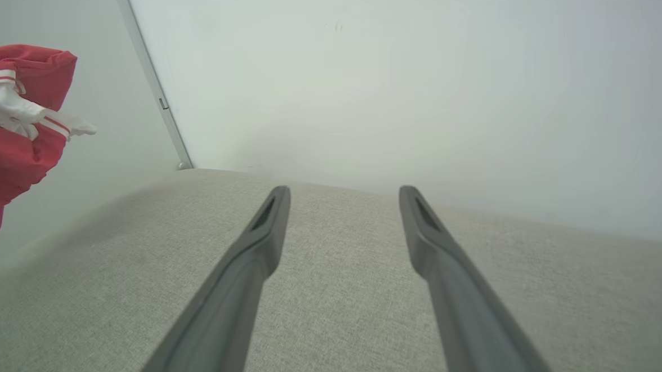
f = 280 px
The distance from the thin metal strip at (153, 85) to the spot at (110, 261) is 69.7 cm.
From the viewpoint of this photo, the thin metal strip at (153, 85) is 84.8 cm away.
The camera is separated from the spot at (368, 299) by 25.5 cm.
